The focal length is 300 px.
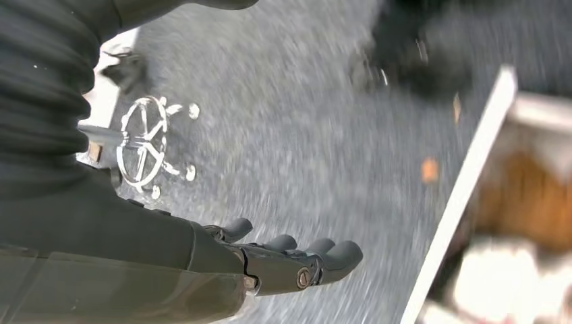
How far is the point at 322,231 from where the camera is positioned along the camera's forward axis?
1.959 feet
